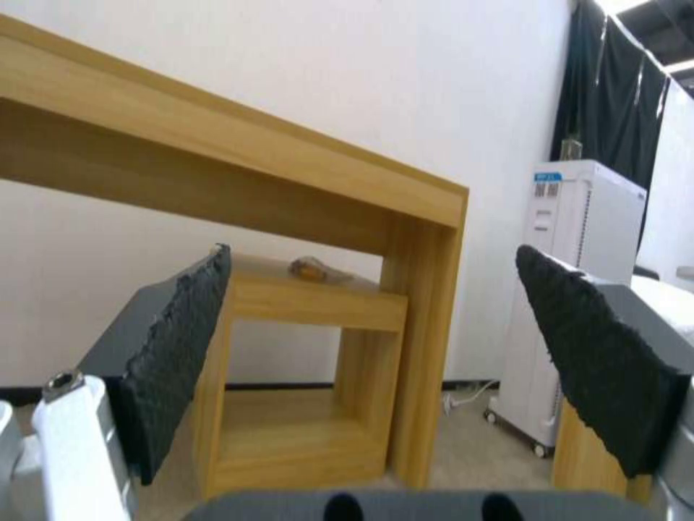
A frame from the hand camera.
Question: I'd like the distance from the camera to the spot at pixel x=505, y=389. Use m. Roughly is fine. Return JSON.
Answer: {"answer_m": 1.7}

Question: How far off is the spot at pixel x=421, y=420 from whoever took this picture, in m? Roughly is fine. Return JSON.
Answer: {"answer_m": 1.2}

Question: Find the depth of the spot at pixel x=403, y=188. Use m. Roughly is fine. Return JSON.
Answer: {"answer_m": 1.0}

